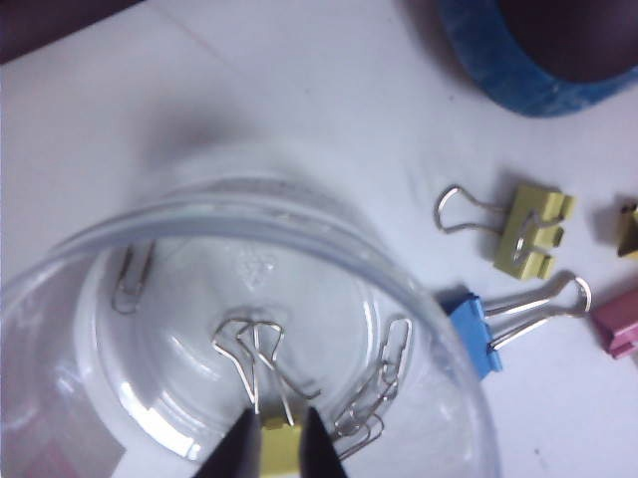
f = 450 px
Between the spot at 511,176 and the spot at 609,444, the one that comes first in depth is the spot at 511,176.
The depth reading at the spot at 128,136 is 0.123 m.
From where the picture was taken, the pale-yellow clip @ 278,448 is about 0.131 m away.
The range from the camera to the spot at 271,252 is 0.128 m.
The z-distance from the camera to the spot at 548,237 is 0.130 m.
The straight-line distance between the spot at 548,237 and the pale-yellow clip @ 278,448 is 0.099 m.
